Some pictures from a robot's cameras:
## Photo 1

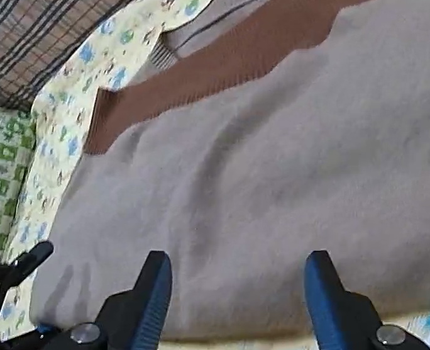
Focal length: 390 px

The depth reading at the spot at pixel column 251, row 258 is 7.3 in.
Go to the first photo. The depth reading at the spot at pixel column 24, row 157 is 27.2 in.
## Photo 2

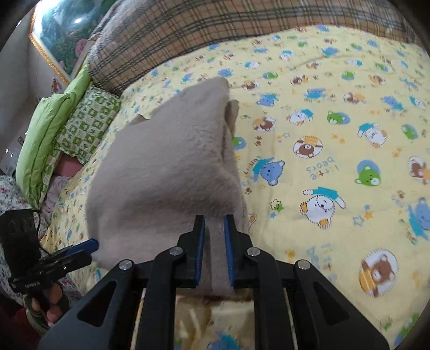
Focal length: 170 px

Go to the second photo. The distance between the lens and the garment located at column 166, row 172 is 5.2 in.
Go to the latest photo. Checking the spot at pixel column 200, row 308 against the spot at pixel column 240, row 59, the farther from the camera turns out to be the spot at pixel column 240, row 59.
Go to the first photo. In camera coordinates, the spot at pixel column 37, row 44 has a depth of 23.4 in.
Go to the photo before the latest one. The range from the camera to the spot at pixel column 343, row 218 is 6.2 in.
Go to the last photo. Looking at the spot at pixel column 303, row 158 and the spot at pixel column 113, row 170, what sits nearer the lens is the spot at pixel column 303, row 158.
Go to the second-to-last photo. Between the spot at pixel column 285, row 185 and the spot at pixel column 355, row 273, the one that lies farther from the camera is the spot at pixel column 285, row 185.
